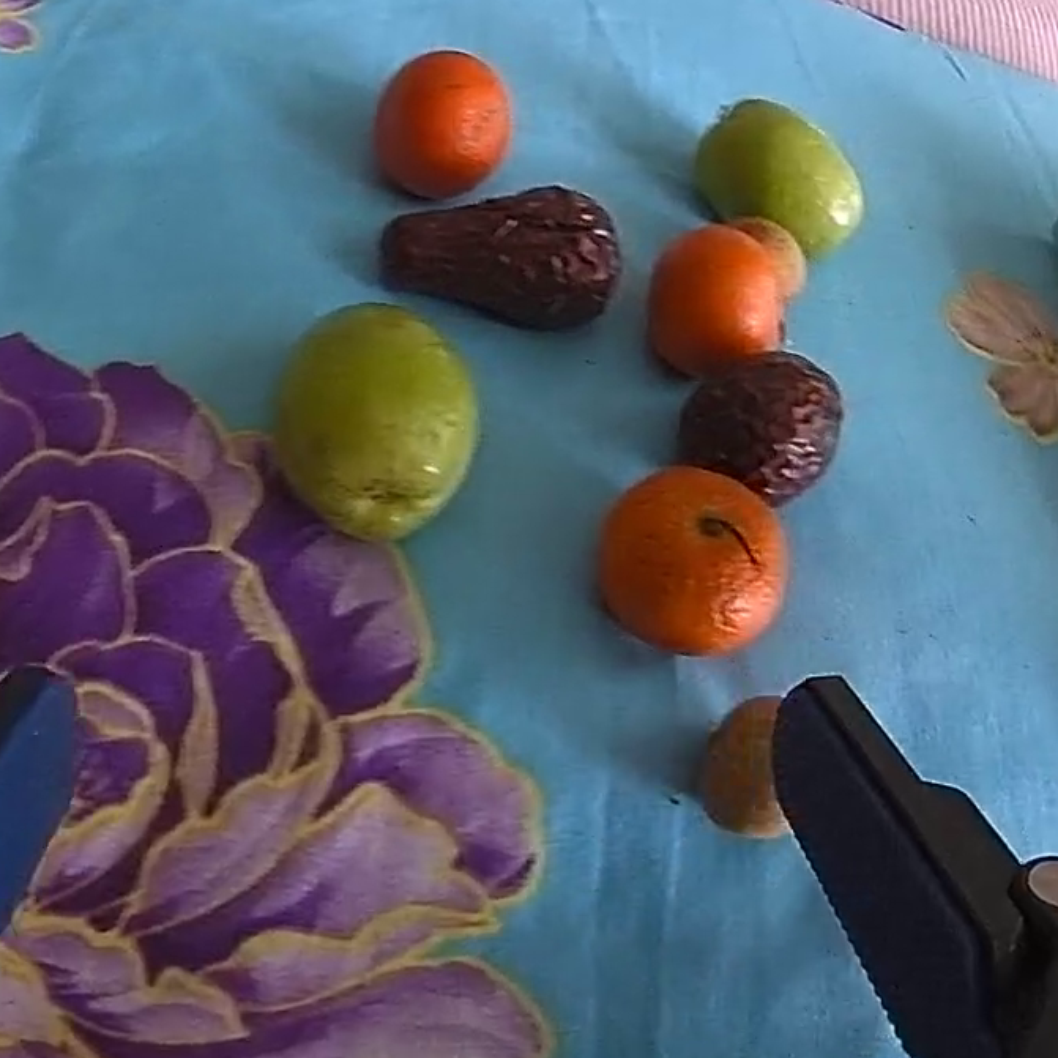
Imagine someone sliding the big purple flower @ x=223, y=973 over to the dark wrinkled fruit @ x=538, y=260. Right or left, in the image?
right
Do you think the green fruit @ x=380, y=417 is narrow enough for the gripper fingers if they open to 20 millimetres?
no
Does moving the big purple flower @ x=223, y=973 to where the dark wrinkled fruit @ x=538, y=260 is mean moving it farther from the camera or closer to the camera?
farther
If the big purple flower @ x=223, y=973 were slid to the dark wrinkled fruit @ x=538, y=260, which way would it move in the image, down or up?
up
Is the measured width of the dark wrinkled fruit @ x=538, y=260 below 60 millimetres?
yes
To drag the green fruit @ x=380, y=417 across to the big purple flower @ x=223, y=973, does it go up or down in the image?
down
